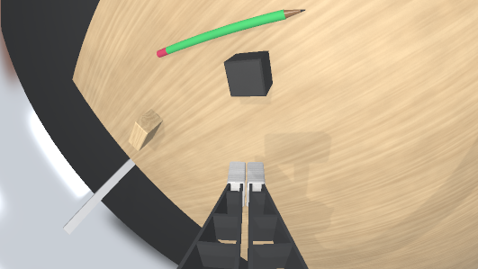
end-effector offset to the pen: 1.5 cm to the left, 9.0 cm up and 6.2 cm forward
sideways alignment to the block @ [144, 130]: 11.9 cm to the left
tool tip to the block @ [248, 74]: 7.0 cm
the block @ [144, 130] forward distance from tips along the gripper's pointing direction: 8.6 cm
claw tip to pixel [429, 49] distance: 17.5 cm
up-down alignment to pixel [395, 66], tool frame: 7.3 cm up
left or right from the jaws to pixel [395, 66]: right
